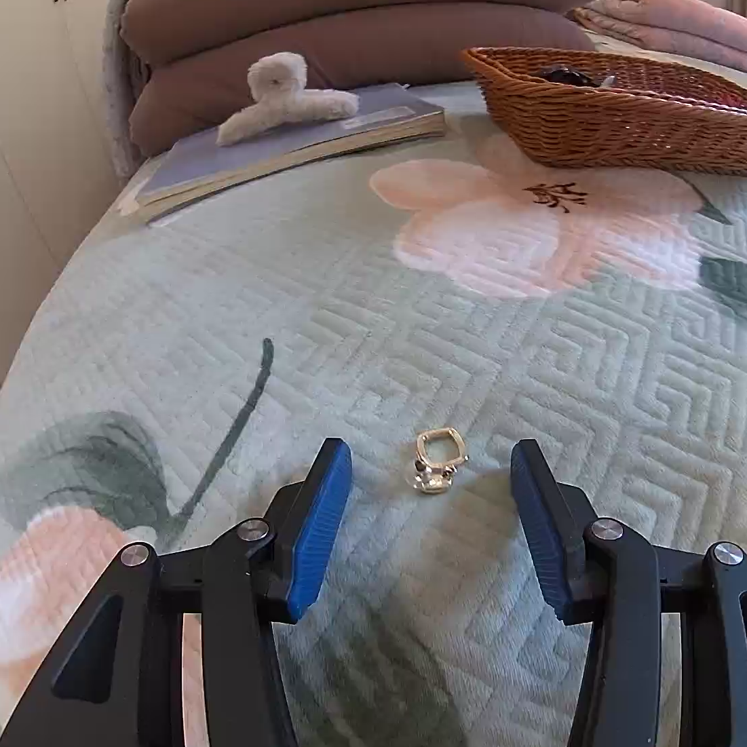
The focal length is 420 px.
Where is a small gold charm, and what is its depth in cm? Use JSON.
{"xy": [433, 477], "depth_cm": 12.2}
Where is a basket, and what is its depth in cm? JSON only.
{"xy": [671, 117], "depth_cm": 20.6}
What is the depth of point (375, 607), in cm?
9.6
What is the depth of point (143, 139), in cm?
37.9
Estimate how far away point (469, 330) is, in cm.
16.2
